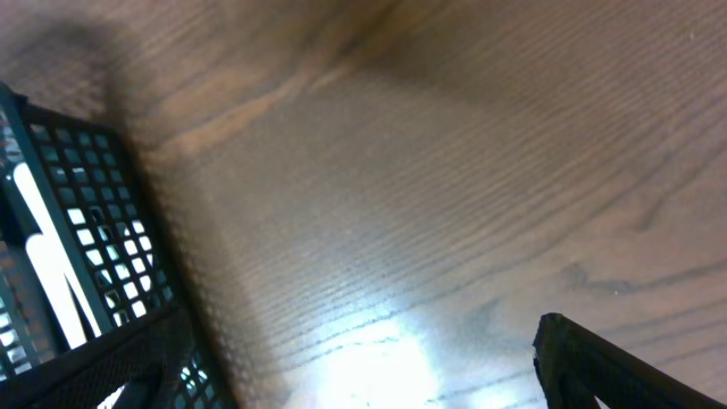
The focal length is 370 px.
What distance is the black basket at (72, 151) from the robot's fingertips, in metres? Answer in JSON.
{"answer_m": 0.217}

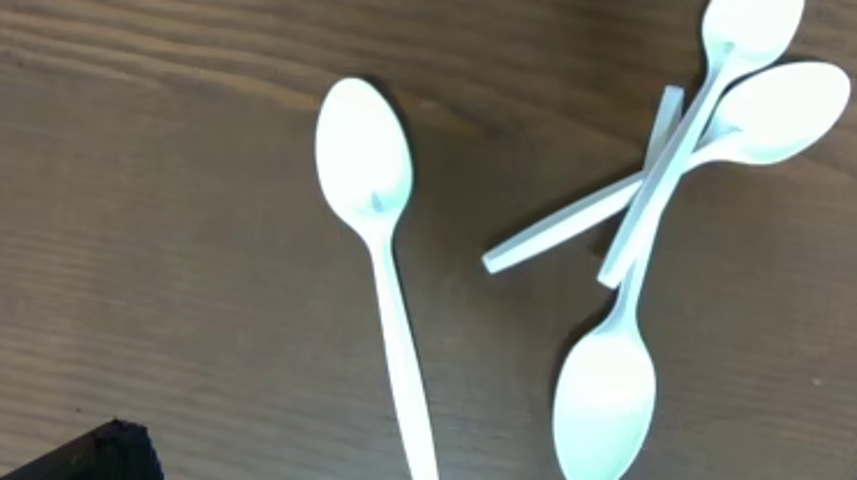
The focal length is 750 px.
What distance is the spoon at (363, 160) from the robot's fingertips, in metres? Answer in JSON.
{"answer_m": 0.220}

